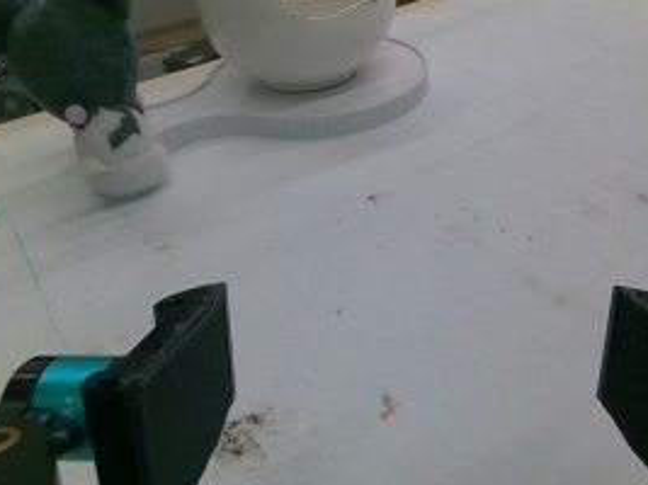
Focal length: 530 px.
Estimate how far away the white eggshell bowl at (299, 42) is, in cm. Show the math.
True span ≈ 10.9 cm
Edge pixels: (214, 46), (377, 46)
Span in pixels = 377 - 214 = 163 px
Depth = focal length · true span / span in pixels = 530 · 10.9 / 163 = 35.4 cm
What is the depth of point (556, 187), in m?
0.293
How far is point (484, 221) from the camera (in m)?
0.273
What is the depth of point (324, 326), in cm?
22.7
